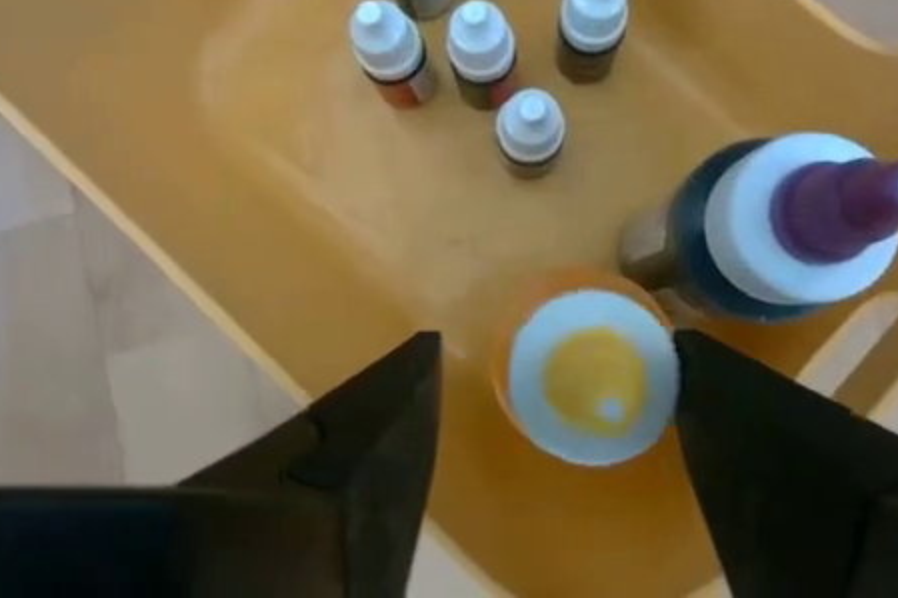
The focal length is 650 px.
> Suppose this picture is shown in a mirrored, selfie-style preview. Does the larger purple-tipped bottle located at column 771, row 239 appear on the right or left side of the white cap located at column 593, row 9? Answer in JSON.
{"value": "left"}
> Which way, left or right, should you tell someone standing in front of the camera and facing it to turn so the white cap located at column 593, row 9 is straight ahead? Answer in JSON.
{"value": "left"}
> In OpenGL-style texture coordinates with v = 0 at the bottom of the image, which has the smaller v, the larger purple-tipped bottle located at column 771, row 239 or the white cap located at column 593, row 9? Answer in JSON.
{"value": "the larger purple-tipped bottle"}
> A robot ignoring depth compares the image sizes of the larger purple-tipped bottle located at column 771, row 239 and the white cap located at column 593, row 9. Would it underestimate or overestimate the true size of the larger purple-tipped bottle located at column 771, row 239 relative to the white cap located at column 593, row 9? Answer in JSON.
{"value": "overestimate"}
